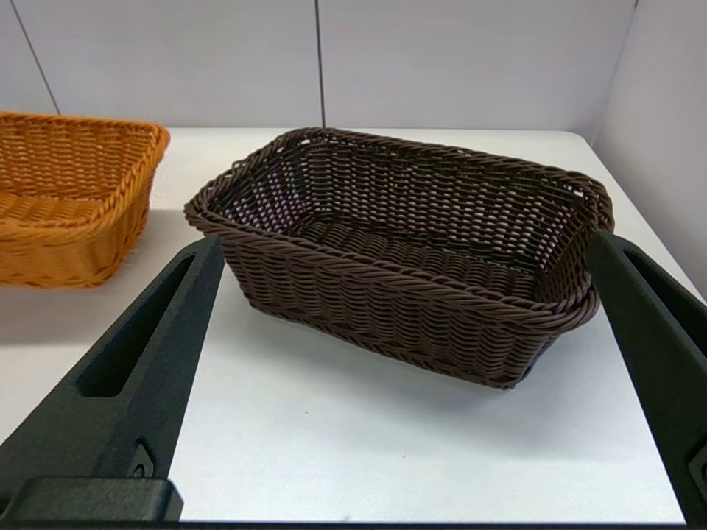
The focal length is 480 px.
The distance from the camera to the spot at pixel [581, 139] is 607 mm.
Along the camera's viewing axis, the dark brown basket @ [396, 294] is 273 mm out.
The orange-tan basket @ [14, 192] appears at a camera distance of 501 mm.
